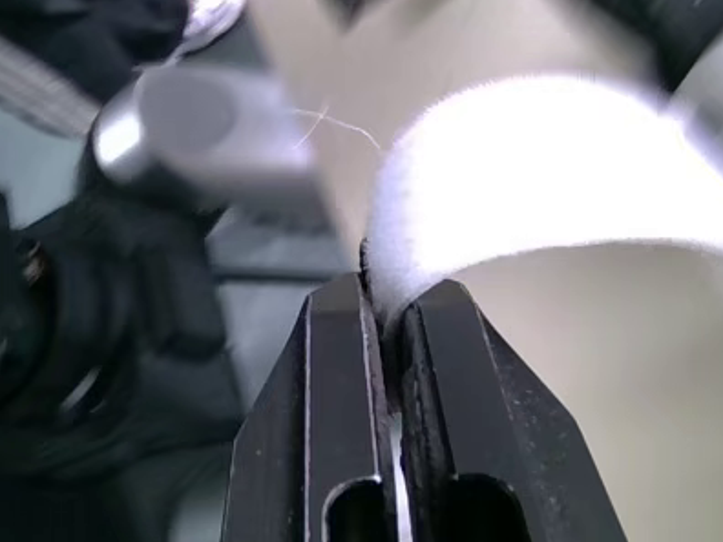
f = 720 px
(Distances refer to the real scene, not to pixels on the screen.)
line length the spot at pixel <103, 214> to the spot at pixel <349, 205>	16.6 cm
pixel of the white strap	<554, 192>
